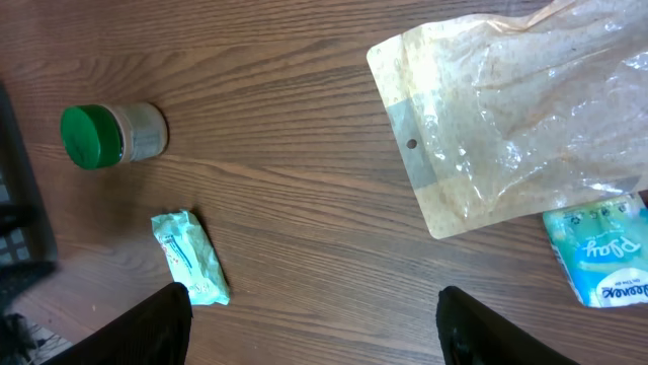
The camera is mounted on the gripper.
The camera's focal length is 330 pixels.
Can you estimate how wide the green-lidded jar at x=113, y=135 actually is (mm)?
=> 60 mm
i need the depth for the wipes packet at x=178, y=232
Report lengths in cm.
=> 39.6 cm
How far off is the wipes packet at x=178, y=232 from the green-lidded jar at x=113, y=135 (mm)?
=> 132 mm
